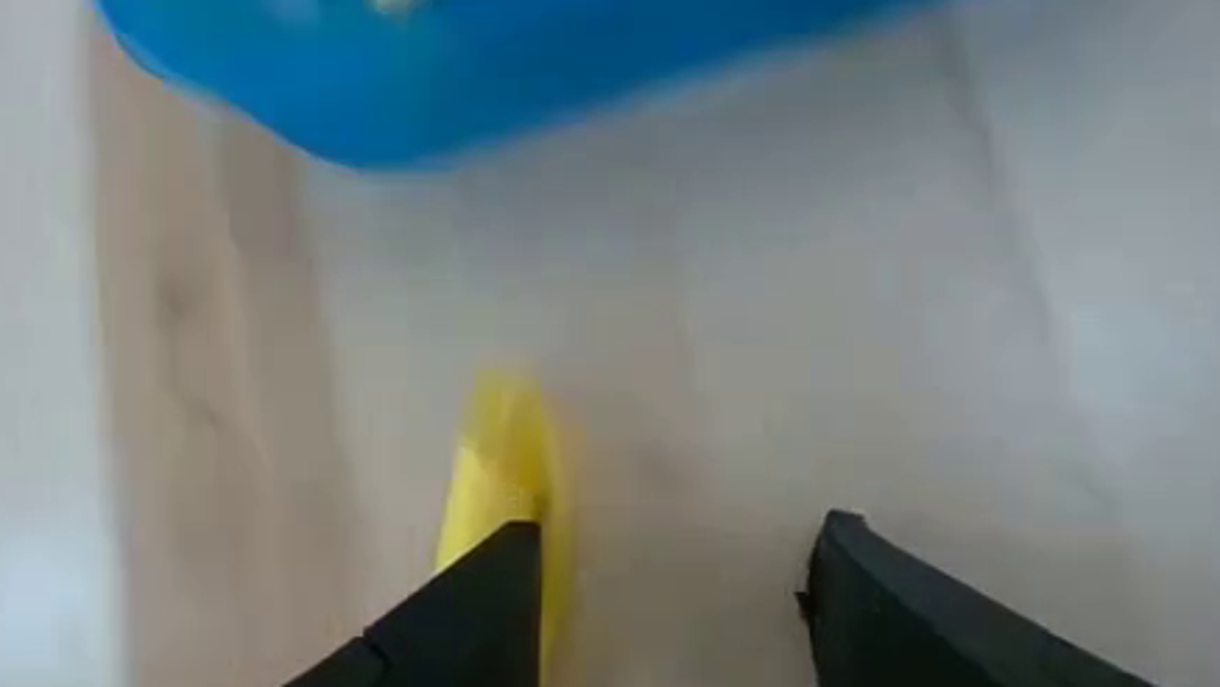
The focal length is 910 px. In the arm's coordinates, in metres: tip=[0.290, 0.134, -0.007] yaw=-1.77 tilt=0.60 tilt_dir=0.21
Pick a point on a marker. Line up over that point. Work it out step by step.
Marker: at (506, 470)
Going straight down, the gripper lands at: (684, 561)
Gap right in the picture ≈ -0.022 m
Gap up in the picture ≈ 0.011 m
Picture right, in the arm's axes = (cos(yaw), sin(yaw)) = (cos(-1.77), sin(-1.77)) = (-0.198, -0.980)
Picture up, in the arm's axes = (-sin(yaw), cos(yaw)) = (0.980, -0.198)
Move = gap right · picture right + gap up · picture up = -0.022 · (-0.198, -0.980) + 0.011 · (0.980, -0.198) = (0.015, 0.019) m
Goal = tip + move = (0.290, 0.134) + (0.015, 0.019) = (0.305, 0.153) m
Distance to move = √(0.015² + 0.019²) = 0.024 m
Lined up already (within 0.02 m)? 0.024 ≥ 0.02, so no
